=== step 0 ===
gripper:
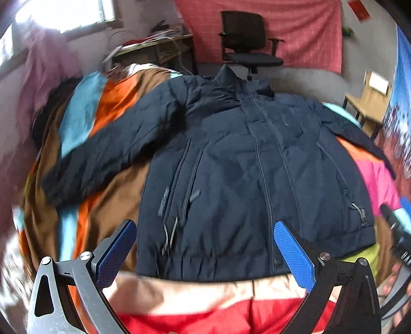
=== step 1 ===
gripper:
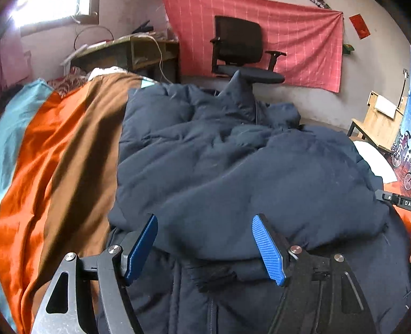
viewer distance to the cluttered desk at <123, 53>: 46.3 centimeters
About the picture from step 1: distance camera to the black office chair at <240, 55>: 118.2 centimeters
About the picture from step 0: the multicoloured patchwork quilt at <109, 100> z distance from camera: 51.8 centimeters
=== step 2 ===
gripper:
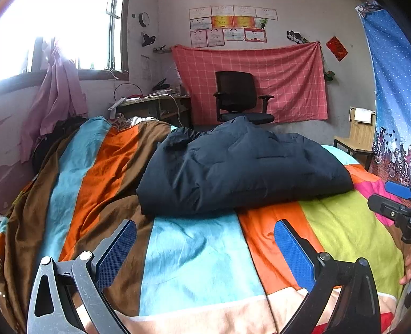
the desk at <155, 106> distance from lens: 91.8 centimeters
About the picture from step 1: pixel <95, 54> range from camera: 44.2 centimeters
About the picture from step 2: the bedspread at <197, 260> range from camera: 23.8 centimeters
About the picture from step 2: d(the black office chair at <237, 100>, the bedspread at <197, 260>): 172.9 centimeters
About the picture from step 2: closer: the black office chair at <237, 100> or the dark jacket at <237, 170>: the dark jacket
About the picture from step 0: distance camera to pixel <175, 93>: 48.1 centimeters
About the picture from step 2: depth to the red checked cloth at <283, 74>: 160.2 centimeters
